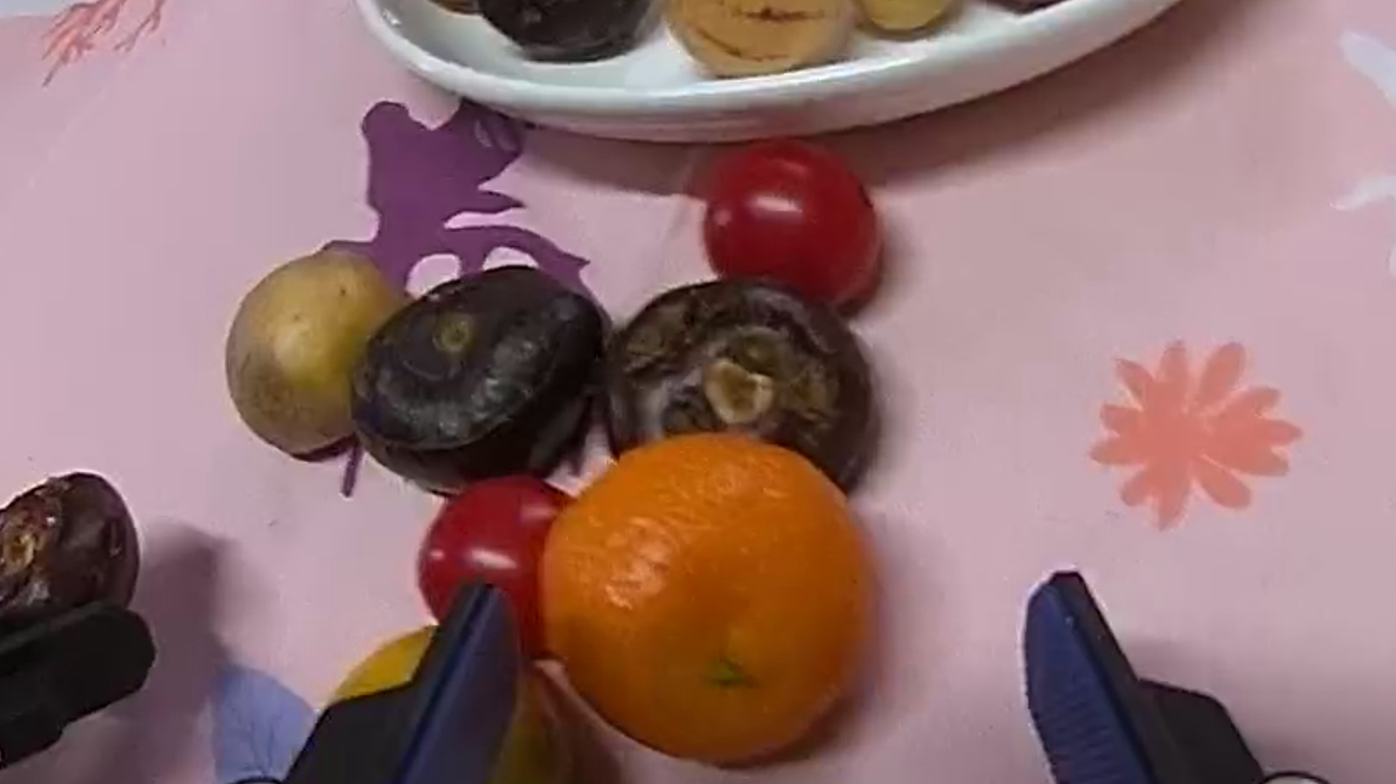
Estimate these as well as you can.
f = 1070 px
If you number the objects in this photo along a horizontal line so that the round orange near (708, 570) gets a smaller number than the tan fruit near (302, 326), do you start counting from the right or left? Right
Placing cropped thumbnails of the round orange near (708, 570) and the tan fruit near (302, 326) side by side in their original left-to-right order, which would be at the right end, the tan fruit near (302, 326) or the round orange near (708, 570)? The round orange
